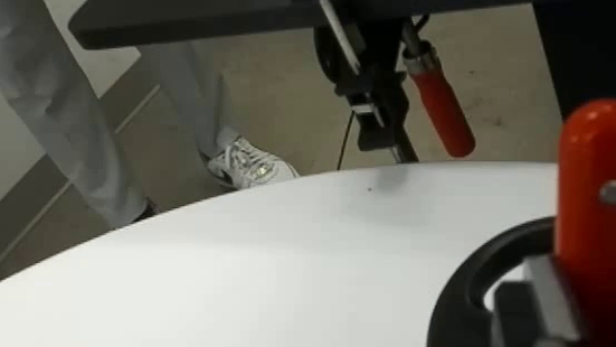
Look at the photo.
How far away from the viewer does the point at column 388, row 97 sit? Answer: 17.6 inches
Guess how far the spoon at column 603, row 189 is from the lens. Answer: 5.7 inches
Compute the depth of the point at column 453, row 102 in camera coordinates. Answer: 20.9 inches
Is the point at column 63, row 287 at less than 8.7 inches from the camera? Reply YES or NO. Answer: NO
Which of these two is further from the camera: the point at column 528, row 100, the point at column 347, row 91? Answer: the point at column 528, row 100
